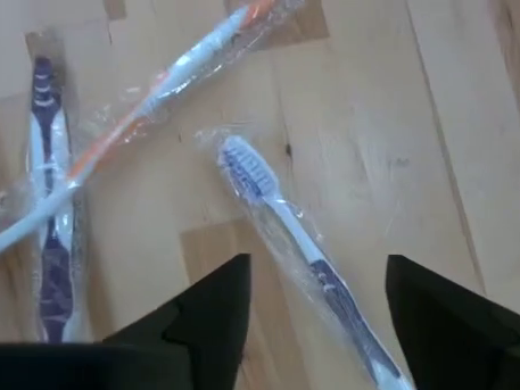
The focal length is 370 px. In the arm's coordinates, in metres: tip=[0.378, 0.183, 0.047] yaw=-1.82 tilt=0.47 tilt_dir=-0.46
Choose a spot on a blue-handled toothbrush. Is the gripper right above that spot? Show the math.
Blue-handled toothbrush: at (338, 295)
Spot straight below the gripper: (295, 260)
Offset right in the picture: about 0.020 m
Offset up in the picture: about -0.015 m
Picture right, in the arm's axes = (cos(yaw), sin(yaw)) = (cos(-1.82), sin(-1.82)) = (-0.247, -0.969)
Picture up, in the arm's axes = (-sin(yaw), cos(yaw)) = (0.969, -0.247)
Move = offset right * picture right + offset up * picture up = 0.020 * (-0.247, -0.969) + (-0.015) * (0.969, -0.247) = (-0.019, -0.016) m
New position = tip + move = (0.378, 0.183) + (-0.019, -0.016) = (0.359, 0.167) m
Distance to move = sqrt((-0.019)^2 + (-0.016)^2) = 0.025 m
Lined up (within 0.02 m)? 0.025 >= 0.02, so no
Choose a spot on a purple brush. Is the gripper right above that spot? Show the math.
Purple brush: at (57, 273)
Spot straight below the gripper: (295, 260)
Offset right in the picture: about -0.096 m
Offset up in the picture: about -0.006 m
Picture right, in the arm's axes = (cos(yaw), sin(yaw)) = (cos(-1.82), sin(-1.82)) = (-0.247, -0.969)
Picture up, in the arm's axes = (-sin(yaw), cos(yaw)) = (0.969, -0.247)
Move = offset right * picture right + offset up * picture up = -0.096 * (-0.247, -0.969) + (-0.006) * (0.969, -0.247) = (0.018, 0.095) m
New position = tip + move = (0.378, 0.183) + (0.018, 0.095) = (0.396, 0.278) m
Distance to move = sqrt(0.018^2 + 0.095^2) = 0.097 m
Lined up (within 0.02 m)? 0.097 >= 0.02, so no
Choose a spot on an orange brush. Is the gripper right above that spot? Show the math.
Orange brush: at (166, 79)
Spot straight below the gripper: (295, 260)
Offset right in the picture: about -0.057 m
Offset up in the picture: about 0.079 m
Picture right, in the arm's axes = (cos(yaw), sin(yaw)) = (cos(-1.82), sin(-1.82)) = (-0.247, -0.969)
Picture up, in the arm's axes = (-sin(yaw), cos(yaw)) = (0.969, -0.247)
Move = offset right * picture right + offset up * picture up = -0.057 * (-0.247, -0.969) + 0.079 * (0.969, -0.247) = (0.091, 0.036) m
New position = tip + move = (0.378, 0.183) + (0.091, 0.036) = (0.469, 0.219) m
Distance to move = sqrt(0.091^2 + 0.036^2) = 0.098 m
Lined up (within 0.02 m)? 0.098 >= 0.02, so no
